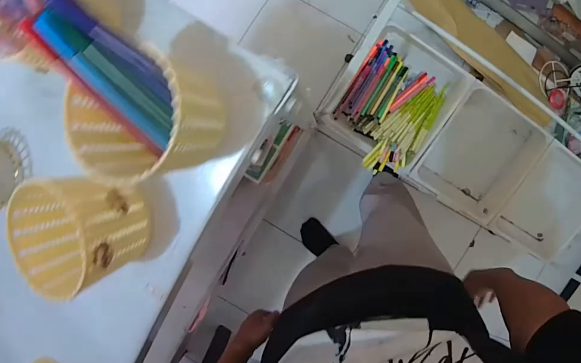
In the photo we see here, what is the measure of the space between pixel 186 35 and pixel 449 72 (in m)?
0.79

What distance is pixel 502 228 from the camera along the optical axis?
2.925 ft

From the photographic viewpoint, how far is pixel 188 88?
27.9 centimetres

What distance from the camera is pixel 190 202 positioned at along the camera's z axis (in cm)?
29.7

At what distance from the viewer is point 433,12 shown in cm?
113.7

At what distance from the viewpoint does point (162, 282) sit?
0.31 meters

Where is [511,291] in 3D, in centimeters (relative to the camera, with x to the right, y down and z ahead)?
(35.1, 19.9, 51.1)

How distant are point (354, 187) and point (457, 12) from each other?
0.76 meters

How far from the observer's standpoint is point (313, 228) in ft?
4.35

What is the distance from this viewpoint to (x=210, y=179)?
29.3 cm

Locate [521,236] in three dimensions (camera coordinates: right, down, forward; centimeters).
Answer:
(65.7, 18.9, 91.7)

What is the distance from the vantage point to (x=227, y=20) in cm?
134.6

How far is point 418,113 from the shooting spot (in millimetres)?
874

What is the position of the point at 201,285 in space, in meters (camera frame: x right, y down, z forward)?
(-0.195, 0.230, 0.769)
